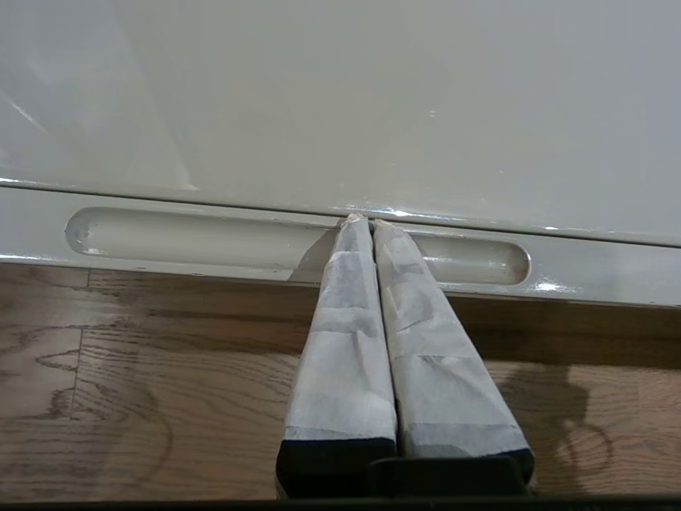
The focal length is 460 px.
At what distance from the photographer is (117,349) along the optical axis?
0.67 m

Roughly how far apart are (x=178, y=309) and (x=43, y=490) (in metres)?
0.30

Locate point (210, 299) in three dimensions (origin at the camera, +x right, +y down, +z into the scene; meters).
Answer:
(-0.201, 0.067, 0.707)

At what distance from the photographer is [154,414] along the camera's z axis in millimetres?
667

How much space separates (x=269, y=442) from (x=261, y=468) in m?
0.04

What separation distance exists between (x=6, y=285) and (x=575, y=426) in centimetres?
92.6

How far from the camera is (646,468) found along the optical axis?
798mm

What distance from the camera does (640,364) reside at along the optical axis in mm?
824

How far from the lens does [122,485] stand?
0.64 metres

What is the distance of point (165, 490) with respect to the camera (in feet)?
2.13

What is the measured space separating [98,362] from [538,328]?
706mm

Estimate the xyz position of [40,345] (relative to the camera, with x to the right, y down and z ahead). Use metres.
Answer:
(-0.438, 0.131, 0.658)

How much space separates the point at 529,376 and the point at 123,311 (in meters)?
0.66

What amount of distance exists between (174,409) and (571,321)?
2.194 feet

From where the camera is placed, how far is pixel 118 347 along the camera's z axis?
0.67 metres

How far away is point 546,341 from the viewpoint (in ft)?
2.61

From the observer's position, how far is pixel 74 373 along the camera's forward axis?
65.9cm

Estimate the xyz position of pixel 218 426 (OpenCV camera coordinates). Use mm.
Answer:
(-182, 255, 680)
